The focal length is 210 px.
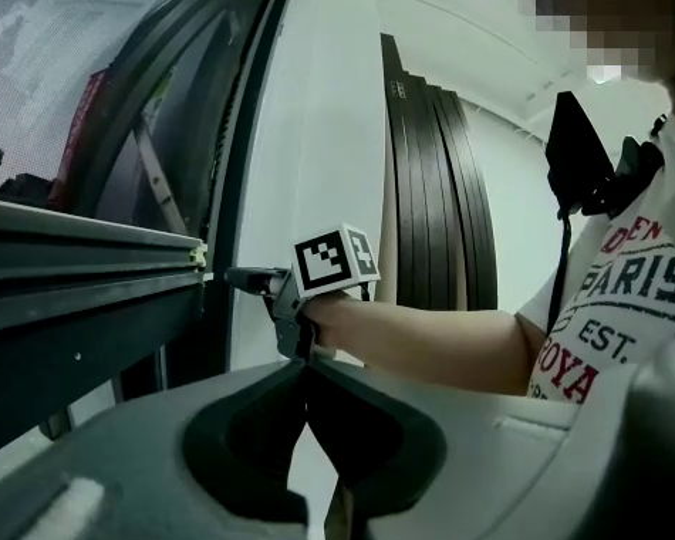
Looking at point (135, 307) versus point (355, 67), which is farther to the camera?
point (355, 67)

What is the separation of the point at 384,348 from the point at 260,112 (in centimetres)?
43.9

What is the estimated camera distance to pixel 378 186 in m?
0.378

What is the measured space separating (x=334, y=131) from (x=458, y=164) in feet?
1.515

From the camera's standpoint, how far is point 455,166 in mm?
600

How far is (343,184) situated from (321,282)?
8.74 inches

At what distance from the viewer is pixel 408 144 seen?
1.466ft

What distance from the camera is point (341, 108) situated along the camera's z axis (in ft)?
1.180

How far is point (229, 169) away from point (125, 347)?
0.290 m

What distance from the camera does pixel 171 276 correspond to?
18.5cm

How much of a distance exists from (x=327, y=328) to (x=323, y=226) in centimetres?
18.7

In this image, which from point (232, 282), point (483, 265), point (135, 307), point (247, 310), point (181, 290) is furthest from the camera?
point (483, 265)

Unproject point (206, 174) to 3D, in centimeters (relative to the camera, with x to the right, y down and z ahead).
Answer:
(-18.4, -13.8, 25.2)

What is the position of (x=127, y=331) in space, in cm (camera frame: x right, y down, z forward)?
(-18.1, 5.8, 13.1)

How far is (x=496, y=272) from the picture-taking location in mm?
640

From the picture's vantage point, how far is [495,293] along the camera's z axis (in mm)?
641

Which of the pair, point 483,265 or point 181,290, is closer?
point 181,290

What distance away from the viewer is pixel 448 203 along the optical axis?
595mm

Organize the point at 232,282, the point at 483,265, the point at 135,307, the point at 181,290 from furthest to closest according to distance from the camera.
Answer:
the point at 483,265
the point at 232,282
the point at 181,290
the point at 135,307

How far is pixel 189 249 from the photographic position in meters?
0.234

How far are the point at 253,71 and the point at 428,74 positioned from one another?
1949mm

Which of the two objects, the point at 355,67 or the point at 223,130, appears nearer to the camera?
the point at 223,130

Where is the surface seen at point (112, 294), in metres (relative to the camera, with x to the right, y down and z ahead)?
(-0.161, 0.021, 0.105)
